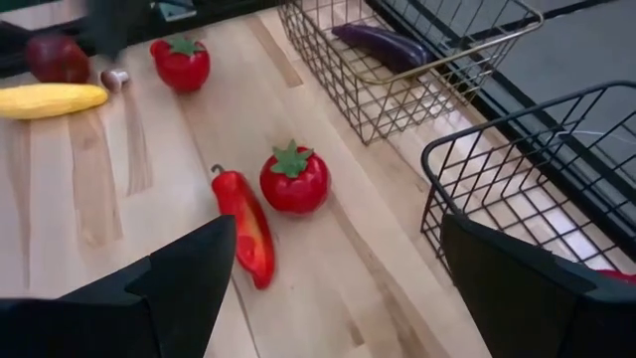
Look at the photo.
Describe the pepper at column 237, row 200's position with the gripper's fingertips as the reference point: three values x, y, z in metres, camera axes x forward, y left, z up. (0.207, 0.087, -0.005)
